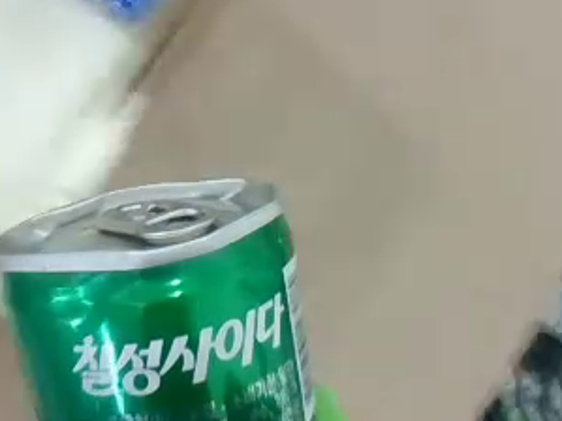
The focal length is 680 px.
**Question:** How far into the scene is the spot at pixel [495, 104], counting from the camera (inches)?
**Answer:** Around 20.5 in.

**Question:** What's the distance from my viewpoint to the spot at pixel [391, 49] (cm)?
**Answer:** Somewhere near 48.5 cm.

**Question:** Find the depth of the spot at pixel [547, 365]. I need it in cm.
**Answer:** 67.6 cm or so.

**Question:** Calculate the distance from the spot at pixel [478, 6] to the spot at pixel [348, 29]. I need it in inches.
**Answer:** ~4.8 in

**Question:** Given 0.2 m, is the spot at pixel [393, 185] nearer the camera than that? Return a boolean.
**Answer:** False

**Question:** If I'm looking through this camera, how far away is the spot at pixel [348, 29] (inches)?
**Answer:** Estimated at 18.6 in.

